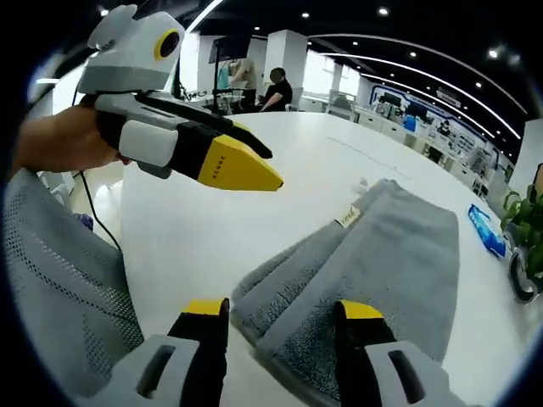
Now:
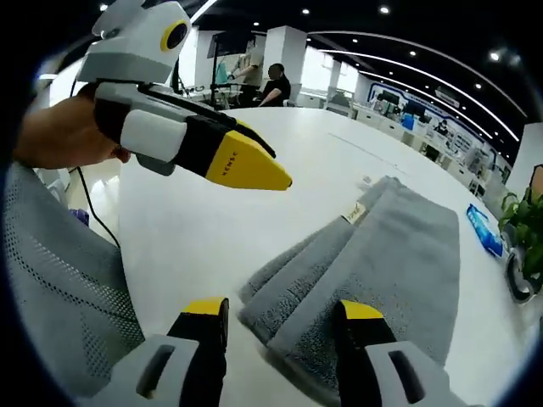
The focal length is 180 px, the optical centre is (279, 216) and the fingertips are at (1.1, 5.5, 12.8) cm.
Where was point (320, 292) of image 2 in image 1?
[310, 294]
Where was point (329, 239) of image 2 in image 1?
[320, 243]
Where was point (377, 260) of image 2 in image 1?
[369, 264]
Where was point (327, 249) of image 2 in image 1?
[317, 253]
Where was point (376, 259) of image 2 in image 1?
[367, 262]
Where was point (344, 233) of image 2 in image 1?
[335, 237]
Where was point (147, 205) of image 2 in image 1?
[148, 209]
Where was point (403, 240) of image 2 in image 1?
[397, 243]
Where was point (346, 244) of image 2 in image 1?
[337, 248]
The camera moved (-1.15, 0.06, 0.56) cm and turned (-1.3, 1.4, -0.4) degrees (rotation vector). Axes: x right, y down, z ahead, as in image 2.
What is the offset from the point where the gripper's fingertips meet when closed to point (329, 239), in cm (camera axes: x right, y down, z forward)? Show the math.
In image 1: (320, 243)
Lens distortion: small
Corrected for the turn = (320, 243) rotated by (1.3, -1.4, 0.4) degrees = (315, 239)
Disparity in x = 315 - 329 = -14 px
Pixels from centre = 315 - 279 = 36 px
Depth = (focal length · move right - pixels from centre · move ahead) / disparity = (180 · (-1.15) - 36 · 0.56) / (-14) = (-207 - 20.16) / (-14) = -227.16 / (-14) = 16.2 cm
Right of the camera ≈ 4.7 cm
Down from the camera ≈ 2.1 cm
From the fingertips = (right, down, depth) - fingertips = (4.7, 2.1, 16.2) - (1.1, 5.5, 12.8) = (3.6, -3.4, 3.4) cm
Between the fingers? no
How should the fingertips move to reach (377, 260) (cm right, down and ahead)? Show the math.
In image 1: (369, 264)
Lens distortion: too large to triangulate
Estimated depth ≈ 14.9 cm
Right of the camera ≈ 9.4 cm
Down from the camera ≈ 4.2 cm
From the fingertips = (right, down, depth) - fingertips = (9.4, 4.2, 14.9) - (1.1, 5.5, 12.8) = (8.3, -1.3, 2.1) cm
Between the fingers? no
